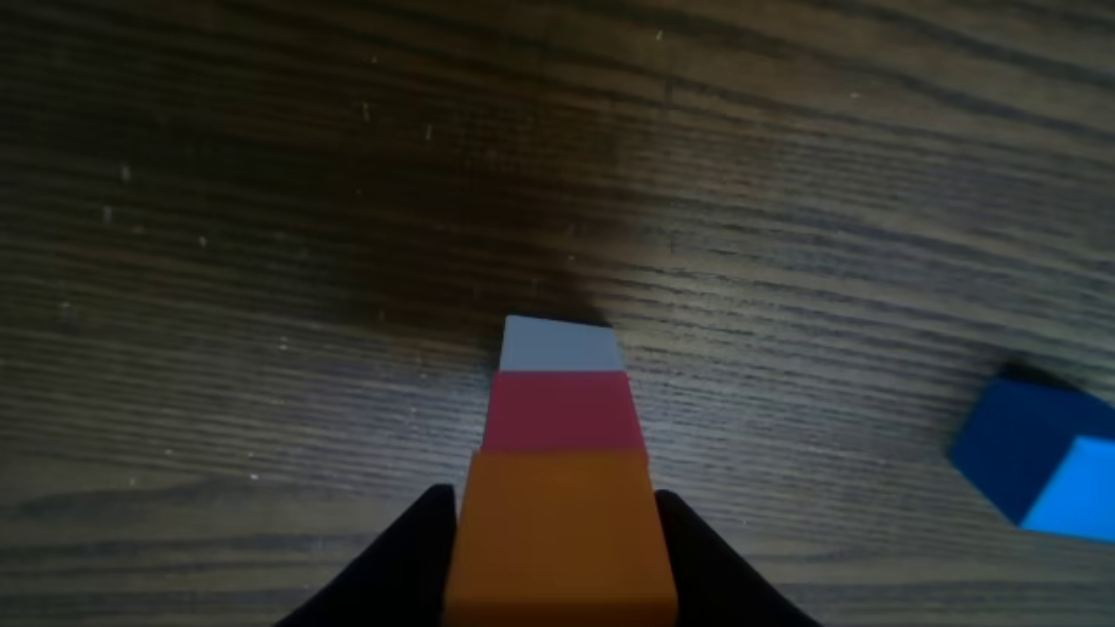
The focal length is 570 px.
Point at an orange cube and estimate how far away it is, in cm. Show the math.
Position in the image: (560, 547)
Opposite edges: (457, 538), (662, 538)
Size in pixels = 662 - 457 = 205 px
Physical size ≈ 2.5 cm
Depth = focal length × physical size / size in pixels = 570 × 2.5 / 205 = 7.0 cm
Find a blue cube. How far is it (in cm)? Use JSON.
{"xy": [1035, 443], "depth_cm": 12.4}
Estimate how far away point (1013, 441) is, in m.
0.129
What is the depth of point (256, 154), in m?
0.117
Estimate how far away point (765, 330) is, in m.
0.133
